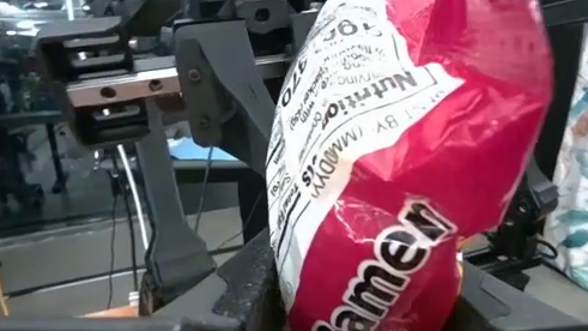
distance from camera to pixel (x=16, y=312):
1.937 m
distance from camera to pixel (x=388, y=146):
0.060 m
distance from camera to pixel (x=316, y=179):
0.069 m
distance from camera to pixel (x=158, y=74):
0.177 m
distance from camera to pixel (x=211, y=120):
0.179 m
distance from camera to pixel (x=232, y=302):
0.063 m
